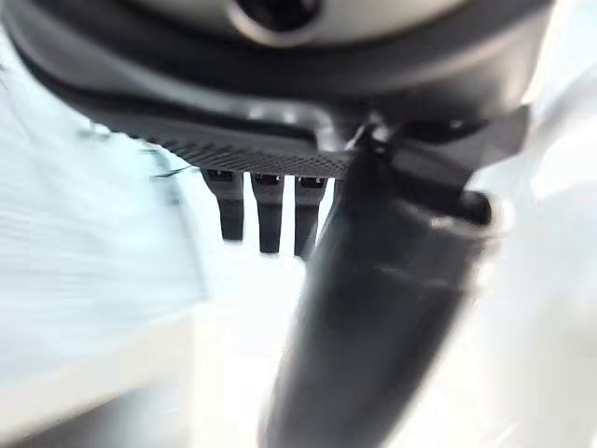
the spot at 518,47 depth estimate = 4 centimetres
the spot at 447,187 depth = 5 centimetres
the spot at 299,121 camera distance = 5 centimetres
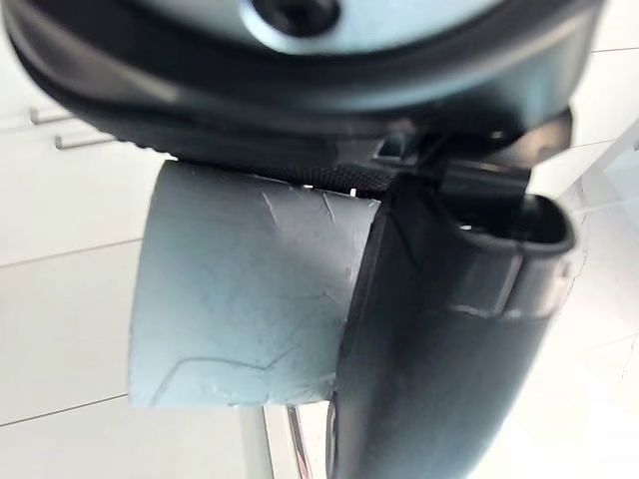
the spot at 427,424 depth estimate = 6 centimetres
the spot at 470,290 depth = 5 centimetres
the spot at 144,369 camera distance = 8 centimetres
